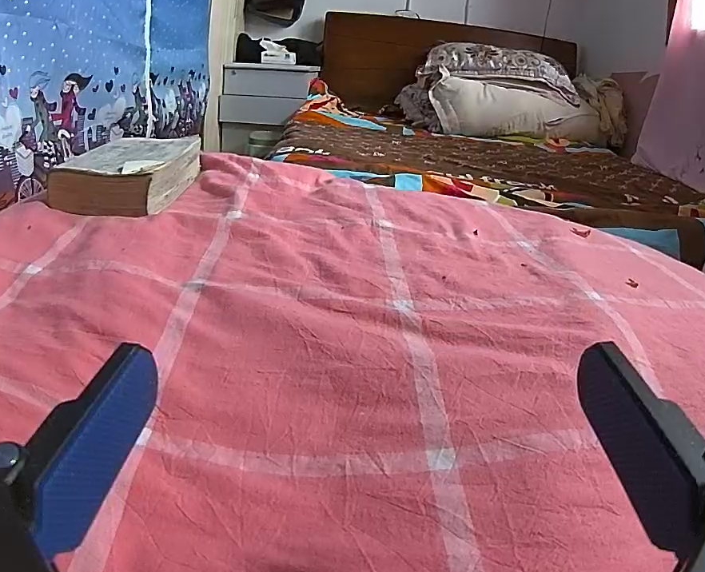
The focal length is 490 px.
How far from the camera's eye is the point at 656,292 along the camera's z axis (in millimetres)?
272

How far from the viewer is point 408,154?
1414mm

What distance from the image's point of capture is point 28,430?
0.142 meters

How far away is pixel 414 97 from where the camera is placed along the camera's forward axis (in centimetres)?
216.2

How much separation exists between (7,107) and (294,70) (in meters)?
1.656

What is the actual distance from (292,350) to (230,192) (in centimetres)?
20.0

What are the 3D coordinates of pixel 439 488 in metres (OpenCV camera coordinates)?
(0.028, 0.068, 0.153)

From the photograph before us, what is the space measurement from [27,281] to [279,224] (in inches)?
6.65

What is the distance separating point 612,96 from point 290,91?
1.556 m

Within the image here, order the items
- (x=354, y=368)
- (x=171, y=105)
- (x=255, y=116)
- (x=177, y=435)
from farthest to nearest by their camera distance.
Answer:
(x=255, y=116) > (x=171, y=105) > (x=354, y=368) > (x=177, y=435)

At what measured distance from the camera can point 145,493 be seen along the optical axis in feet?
0.453

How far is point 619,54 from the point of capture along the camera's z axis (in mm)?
2002

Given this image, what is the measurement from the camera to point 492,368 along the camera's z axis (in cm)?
19.9

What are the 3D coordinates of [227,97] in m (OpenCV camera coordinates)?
(-0.586, -0.859, 2.102)

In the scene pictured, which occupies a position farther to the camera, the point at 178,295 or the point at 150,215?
the point at 150,215

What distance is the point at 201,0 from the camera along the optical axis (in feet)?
4.835

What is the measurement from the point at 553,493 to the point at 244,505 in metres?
0.099

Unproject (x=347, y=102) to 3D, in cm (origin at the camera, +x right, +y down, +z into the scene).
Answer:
(-2.9, -92.9, 238.2)

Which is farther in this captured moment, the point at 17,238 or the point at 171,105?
the point at 171,105

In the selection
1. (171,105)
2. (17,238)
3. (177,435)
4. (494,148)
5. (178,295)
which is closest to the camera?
(177,435)

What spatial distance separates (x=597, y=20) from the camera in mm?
2174

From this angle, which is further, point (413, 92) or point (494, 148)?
point (413, 92)

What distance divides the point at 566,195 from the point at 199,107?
4.235ft
